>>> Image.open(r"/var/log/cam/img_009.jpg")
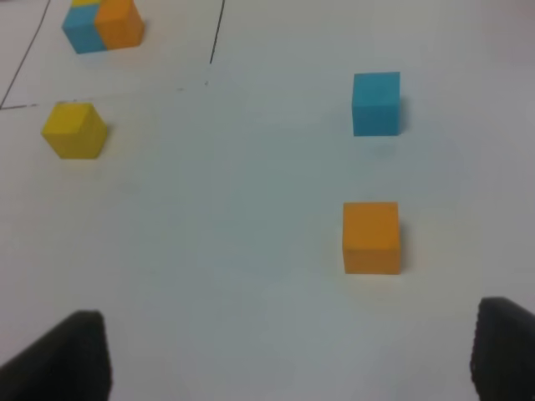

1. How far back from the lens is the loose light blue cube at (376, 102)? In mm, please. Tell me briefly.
Looks like 434mm.
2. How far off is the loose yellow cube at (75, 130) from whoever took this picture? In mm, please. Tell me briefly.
Estimated at 487mm.
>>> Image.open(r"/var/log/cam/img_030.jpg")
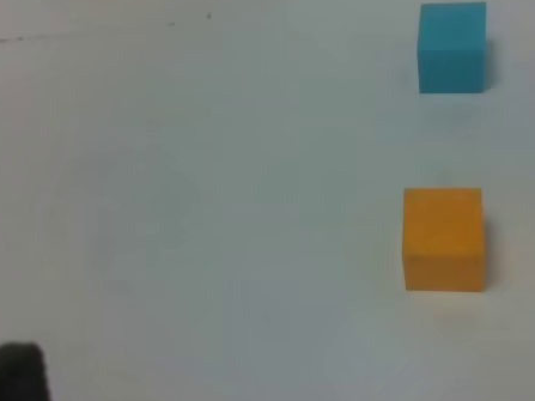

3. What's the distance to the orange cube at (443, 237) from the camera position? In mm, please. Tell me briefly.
357mm, roughly.
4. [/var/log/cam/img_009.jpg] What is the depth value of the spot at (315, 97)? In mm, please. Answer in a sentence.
It's roughly 511mm from the lens.
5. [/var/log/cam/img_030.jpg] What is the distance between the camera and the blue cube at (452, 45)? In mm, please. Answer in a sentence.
It's roughly 428mm from the lens.
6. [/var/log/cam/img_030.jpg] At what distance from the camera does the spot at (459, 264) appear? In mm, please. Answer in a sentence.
That's 358mm.
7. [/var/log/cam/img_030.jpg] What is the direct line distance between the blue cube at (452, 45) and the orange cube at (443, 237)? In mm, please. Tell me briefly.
About 134mm apart.
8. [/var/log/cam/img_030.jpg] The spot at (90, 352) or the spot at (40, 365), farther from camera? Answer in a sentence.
The spot at (90, 352) is more distant.
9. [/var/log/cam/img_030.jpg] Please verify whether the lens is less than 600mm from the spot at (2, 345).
yes
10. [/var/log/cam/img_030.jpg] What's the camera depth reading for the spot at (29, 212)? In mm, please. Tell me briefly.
469mm.
